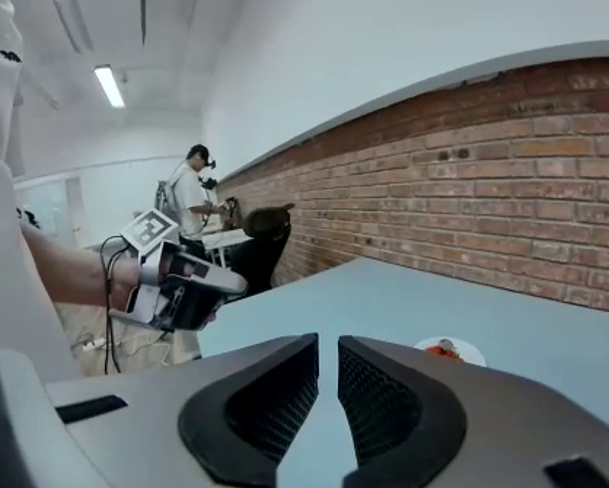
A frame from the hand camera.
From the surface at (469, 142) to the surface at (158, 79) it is 4.09 m.
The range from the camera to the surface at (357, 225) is 1.07 m.
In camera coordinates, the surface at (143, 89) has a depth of 2.75 m.
